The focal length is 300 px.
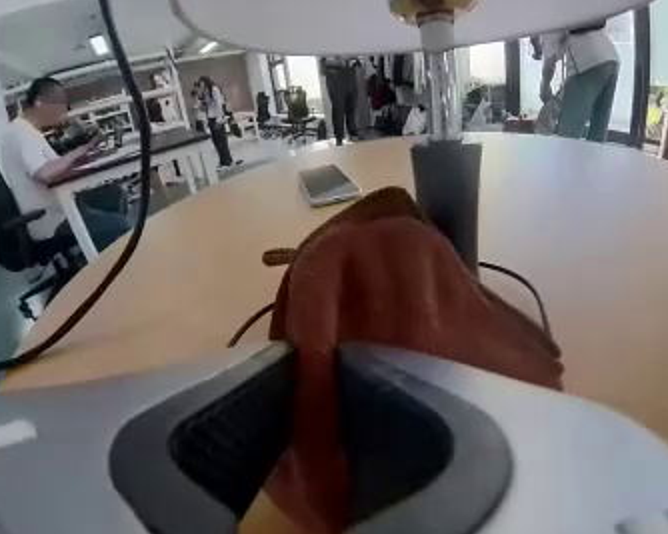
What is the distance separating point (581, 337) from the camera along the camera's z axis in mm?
177

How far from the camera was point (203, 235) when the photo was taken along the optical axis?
39.5cm

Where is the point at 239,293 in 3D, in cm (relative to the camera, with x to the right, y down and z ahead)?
(-8.9, 2.6, 28.0)

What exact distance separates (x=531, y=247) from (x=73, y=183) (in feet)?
5.205

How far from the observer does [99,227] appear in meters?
1.334

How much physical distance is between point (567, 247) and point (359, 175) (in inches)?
13.64

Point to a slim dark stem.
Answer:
(441, 191)

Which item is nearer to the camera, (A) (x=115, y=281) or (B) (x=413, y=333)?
(B) (x=413, y=333)

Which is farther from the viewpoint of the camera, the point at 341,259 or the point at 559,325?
the point at 559,325

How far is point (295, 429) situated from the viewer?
0.109 m

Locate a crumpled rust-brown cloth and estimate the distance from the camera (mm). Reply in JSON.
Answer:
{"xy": [385, 281], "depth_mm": 119}

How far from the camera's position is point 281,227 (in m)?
0.382

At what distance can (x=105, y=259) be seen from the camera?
36.7cm

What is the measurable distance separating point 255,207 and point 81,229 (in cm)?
126.6

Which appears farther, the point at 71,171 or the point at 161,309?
the point at 71,171

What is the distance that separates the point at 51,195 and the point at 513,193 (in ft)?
5.805

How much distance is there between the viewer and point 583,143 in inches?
19.87

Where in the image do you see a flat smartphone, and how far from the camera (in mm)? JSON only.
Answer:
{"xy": [331, 183], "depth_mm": 476}

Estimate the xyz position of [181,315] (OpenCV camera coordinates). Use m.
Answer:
(-0.138, 0.048, 0.262)

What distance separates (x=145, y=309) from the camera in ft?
0.891
